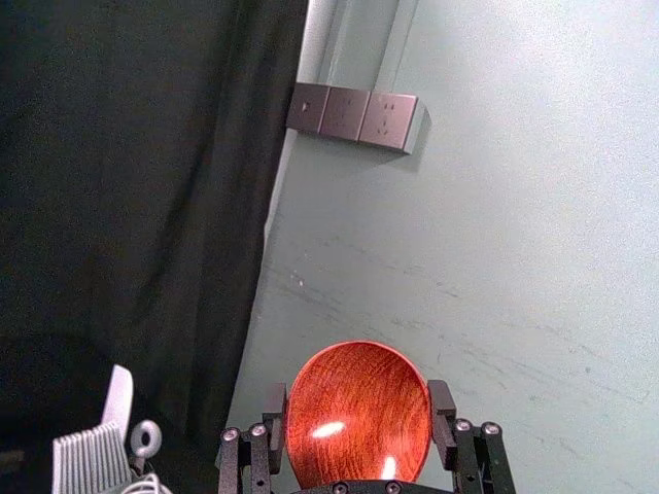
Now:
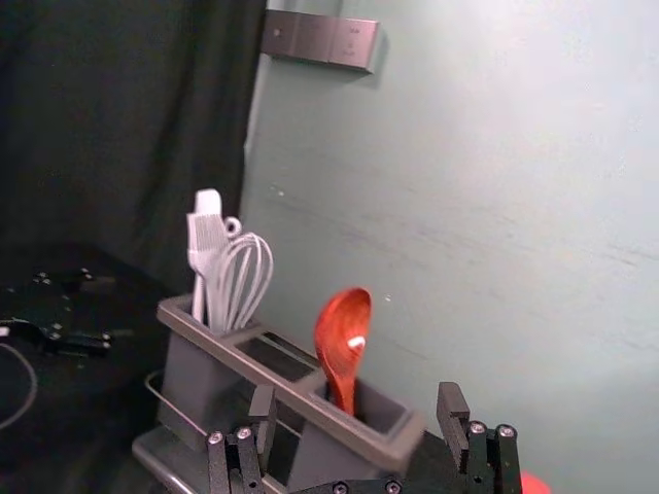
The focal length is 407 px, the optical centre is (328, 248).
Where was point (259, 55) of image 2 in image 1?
[285, 129]
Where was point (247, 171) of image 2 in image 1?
[266, 254]
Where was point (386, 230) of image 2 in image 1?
[422, 341]
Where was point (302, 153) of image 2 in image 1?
[326, 240]
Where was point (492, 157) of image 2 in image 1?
[562, 265]
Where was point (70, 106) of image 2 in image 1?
[68, 186]
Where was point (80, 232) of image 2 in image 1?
[71, 320]
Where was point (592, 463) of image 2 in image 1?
out of view
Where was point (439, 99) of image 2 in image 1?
[491, 188]
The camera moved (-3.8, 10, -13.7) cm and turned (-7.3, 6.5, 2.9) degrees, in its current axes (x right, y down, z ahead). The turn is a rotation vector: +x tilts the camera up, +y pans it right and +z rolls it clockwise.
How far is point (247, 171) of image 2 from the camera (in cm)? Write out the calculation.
In image 1: (266, 254)
Lens distortion: small
Without the rotation = (266, 254) rotated by (7.3, -6.5, -2.9) degrees = (216, 206)
Disparity in y = 206 − 171 = 35 px
Pixels from centre = 206 − 248 = -42 px
Depth = (focal length × move down − pixels from centre × move ahead) / disparity = (407 × 10 − (-42) × (-13.7)) / 35 = (4070 − 575.4) / 35 = 3494.6 / 35 = 99.8 cm
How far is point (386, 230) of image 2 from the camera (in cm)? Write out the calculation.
In image 1: (422, 341)
Lens distortion: small
Without the rotation = (422, 341) rotated by (7.3, -6.5, -2.9) degrees = (376, 283)
Disparity in y = 283 − 230 = 53 px
Pixels from centre = 283 − 248 = 35 px
Depth = (focal length × move down − pixels from centre × move ahead) / disparity = (407 × 10 − 35 × (-13.7)) / 53 = (4070 − (-479.5)) / 53 = 4549.5 / 53 = 85.8 cm
